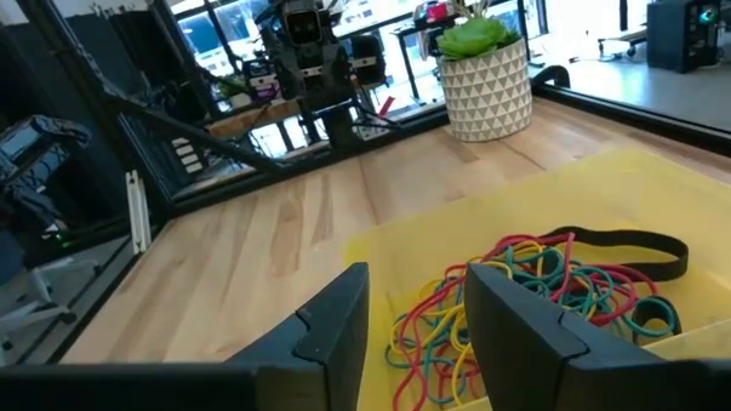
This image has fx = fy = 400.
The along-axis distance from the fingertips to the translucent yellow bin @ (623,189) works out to 229 mm.
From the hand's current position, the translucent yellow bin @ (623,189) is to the right.
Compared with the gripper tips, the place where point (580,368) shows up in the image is lower.
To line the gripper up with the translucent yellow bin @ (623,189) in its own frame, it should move 194 mm right and 41 mm down.
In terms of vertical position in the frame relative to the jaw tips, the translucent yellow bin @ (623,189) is further up.
